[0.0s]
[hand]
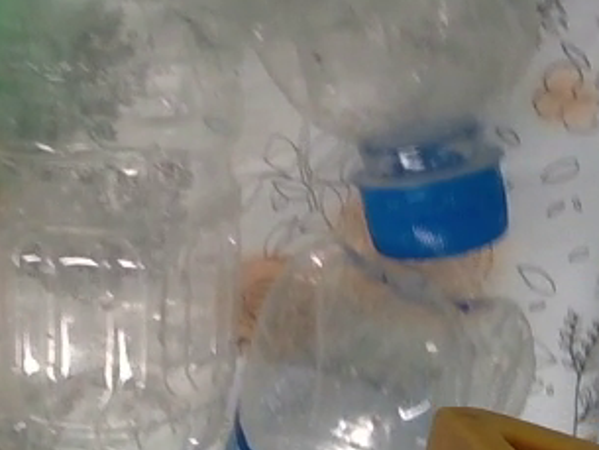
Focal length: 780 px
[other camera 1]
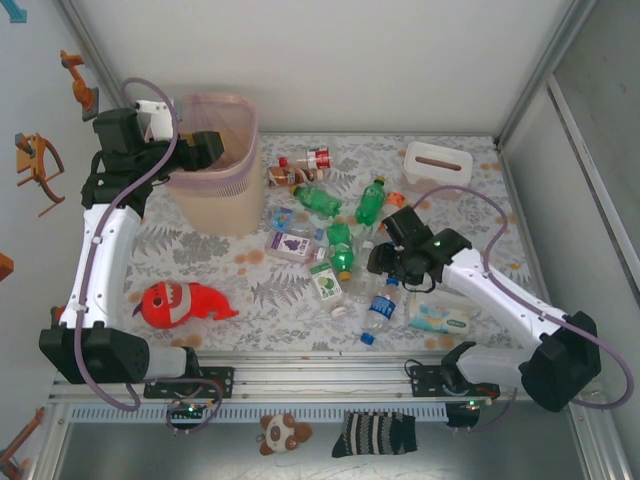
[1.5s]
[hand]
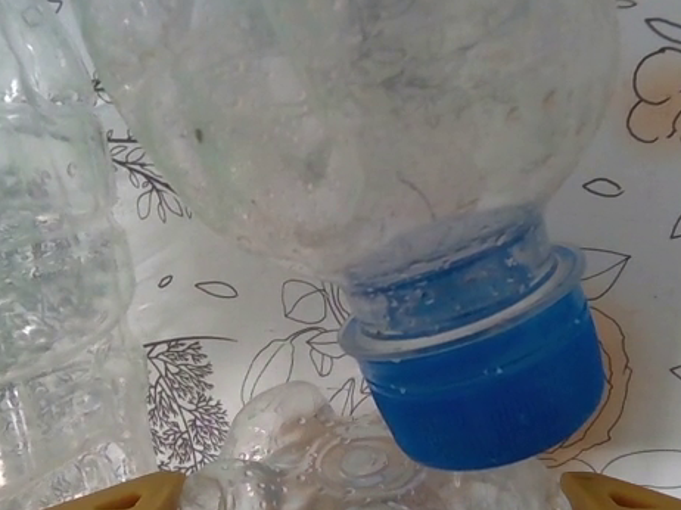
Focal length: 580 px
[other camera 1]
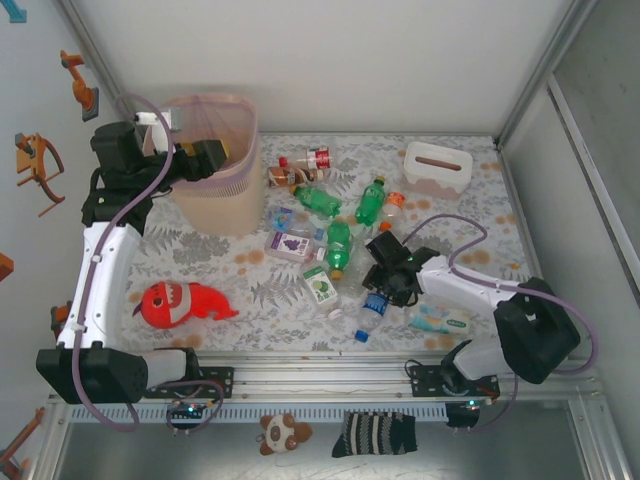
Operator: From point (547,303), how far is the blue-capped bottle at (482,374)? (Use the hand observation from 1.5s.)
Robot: ~1.1 centimeters
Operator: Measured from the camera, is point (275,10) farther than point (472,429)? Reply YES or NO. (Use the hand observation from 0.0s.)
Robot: YES
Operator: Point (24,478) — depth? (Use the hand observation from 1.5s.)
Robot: I'd say 13.2 centimeters.
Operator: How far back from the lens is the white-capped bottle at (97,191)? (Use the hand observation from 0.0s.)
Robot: Maybe 15.9 centimeters.
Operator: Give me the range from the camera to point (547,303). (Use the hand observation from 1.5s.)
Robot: The camera is 6.5 centimeters from point (547,303).
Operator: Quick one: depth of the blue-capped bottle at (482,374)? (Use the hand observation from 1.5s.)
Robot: Roughly 6.6 centimeters from the viewpoint.
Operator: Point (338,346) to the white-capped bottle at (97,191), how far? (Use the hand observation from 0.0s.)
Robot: Roughly 6.1 centimeters.
